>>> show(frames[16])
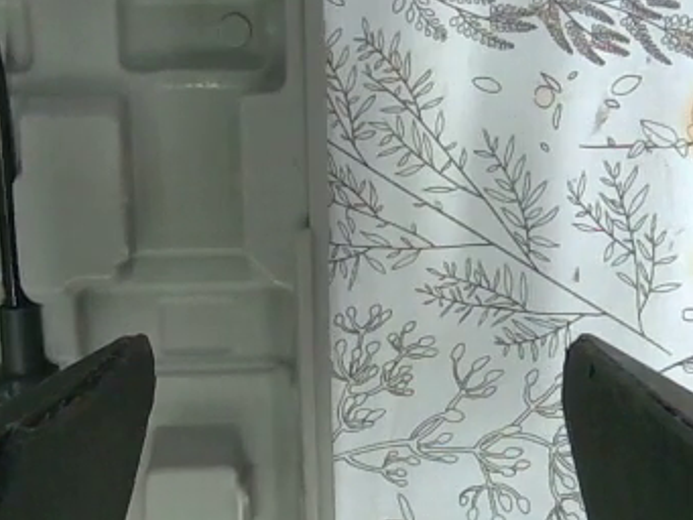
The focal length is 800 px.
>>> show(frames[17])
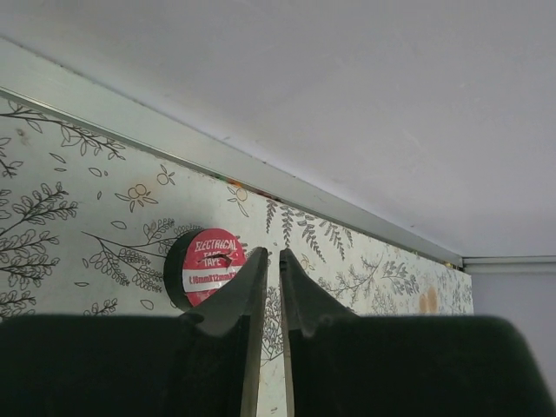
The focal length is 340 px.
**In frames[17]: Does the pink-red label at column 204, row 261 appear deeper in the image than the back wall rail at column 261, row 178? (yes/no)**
no

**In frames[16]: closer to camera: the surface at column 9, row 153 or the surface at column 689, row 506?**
surface at column 689, row 506

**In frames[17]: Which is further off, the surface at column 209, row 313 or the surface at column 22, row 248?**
surface at column 22, row 248

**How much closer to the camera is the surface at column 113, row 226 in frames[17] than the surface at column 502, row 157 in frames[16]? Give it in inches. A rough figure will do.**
3

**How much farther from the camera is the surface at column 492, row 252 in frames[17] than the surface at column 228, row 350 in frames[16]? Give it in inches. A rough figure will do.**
15

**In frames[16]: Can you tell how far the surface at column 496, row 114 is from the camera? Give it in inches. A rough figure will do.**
9

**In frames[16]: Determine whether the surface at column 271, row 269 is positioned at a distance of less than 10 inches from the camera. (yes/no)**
yes

